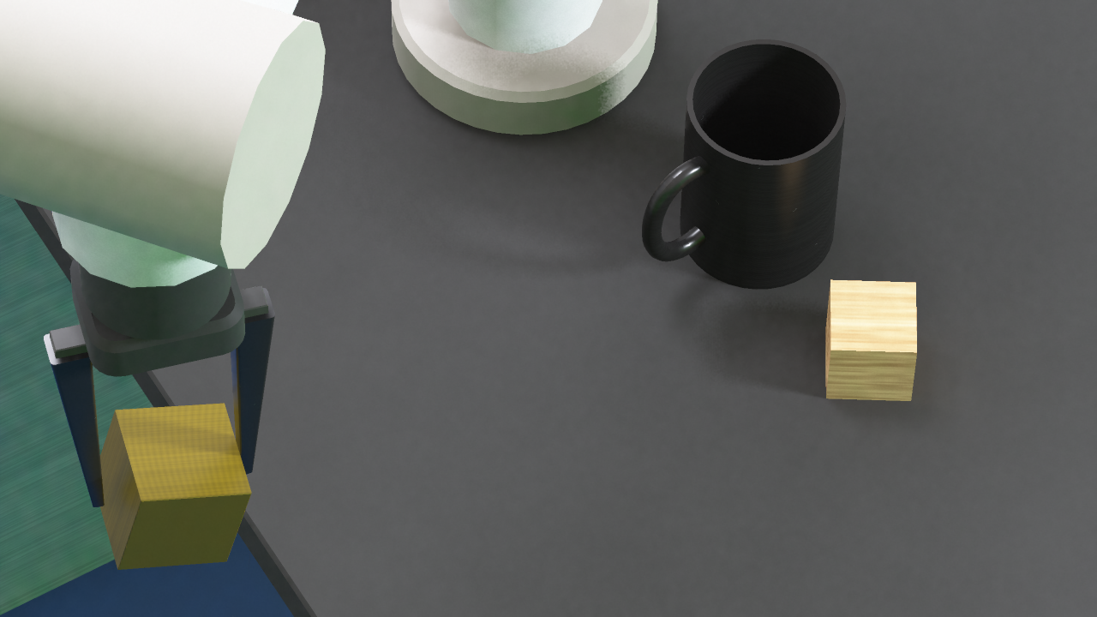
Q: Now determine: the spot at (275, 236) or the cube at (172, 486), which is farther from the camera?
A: the spot at (275, 236)
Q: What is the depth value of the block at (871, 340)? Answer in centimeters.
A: 241 cm
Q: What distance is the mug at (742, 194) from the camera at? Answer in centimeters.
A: 242 cm
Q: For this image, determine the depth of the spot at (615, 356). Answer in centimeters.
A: 245 cm
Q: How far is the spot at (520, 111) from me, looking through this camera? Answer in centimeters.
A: 251 cm
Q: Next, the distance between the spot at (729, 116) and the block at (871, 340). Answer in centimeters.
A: 15 cm
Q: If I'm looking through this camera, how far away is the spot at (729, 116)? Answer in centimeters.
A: 248 cm
